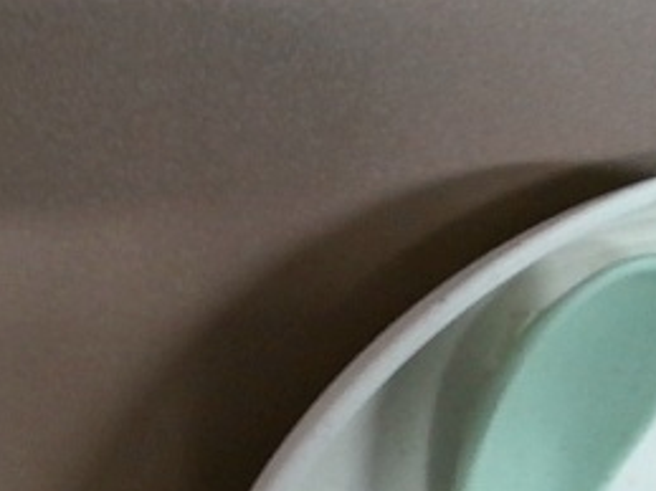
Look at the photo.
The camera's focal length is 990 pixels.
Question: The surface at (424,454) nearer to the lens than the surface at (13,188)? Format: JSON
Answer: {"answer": false}

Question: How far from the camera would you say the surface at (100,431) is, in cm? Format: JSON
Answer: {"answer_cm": 14.8}

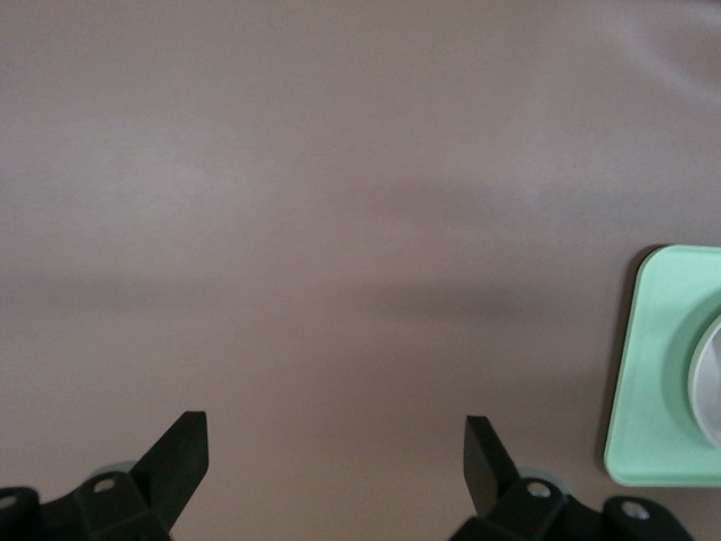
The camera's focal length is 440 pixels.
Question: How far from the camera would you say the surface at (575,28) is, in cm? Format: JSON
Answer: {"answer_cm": 39.4}

